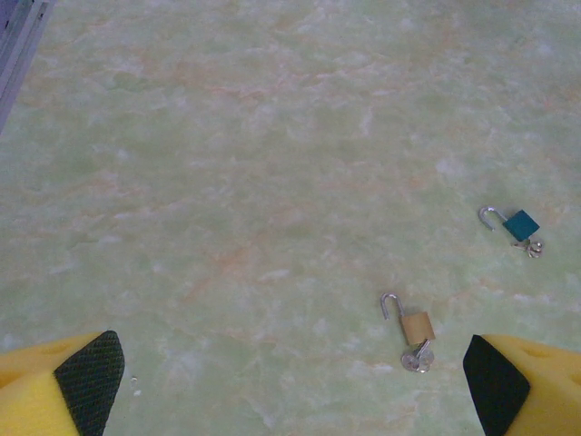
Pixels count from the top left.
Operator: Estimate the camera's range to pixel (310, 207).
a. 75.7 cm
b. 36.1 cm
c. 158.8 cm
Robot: b. 36.1 cm
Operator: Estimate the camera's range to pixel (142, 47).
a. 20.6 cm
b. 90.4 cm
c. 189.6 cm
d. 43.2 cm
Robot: d. 43.2 cm
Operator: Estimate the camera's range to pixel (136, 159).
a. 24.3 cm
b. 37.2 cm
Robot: b. 37.2 cm
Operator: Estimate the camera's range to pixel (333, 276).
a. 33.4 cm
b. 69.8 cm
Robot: a. 33.4 cm
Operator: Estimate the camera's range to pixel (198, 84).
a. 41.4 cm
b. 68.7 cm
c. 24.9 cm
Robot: a. 41.4 cm
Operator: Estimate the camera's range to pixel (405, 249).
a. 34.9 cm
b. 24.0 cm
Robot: a. 34.9 cm
